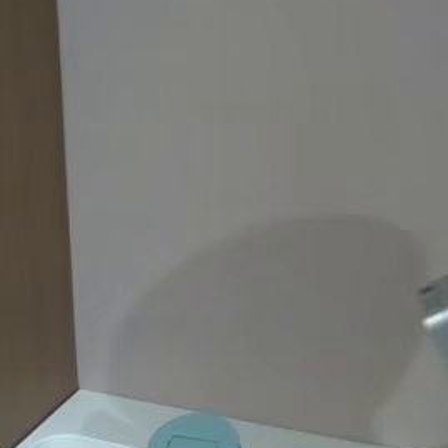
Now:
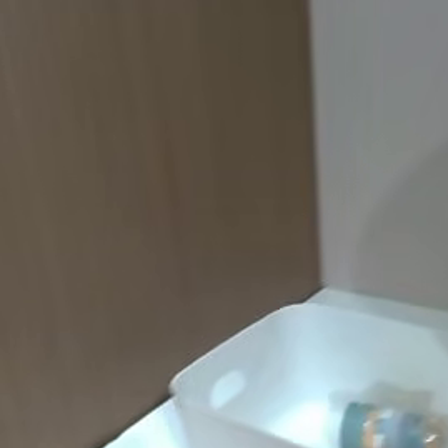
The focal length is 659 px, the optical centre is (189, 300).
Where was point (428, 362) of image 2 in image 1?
out of view
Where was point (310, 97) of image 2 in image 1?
[65, 203]
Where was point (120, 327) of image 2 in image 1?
out of view
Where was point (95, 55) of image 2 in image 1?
out of view
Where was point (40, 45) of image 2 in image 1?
out of view
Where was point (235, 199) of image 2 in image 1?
out of view
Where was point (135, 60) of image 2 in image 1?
out of view
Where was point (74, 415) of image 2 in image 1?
out of view
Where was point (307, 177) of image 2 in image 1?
[62, 281]
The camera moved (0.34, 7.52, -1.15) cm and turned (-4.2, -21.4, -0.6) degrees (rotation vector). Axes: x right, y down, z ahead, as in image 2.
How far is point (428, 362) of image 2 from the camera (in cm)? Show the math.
Same point in image 1: out of view, so can't triangulate
Depth: about 57.5 cm
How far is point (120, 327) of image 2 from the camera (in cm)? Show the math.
Same point in image 1: out of view, so can't triangulate
Depth: about 65.8 cm
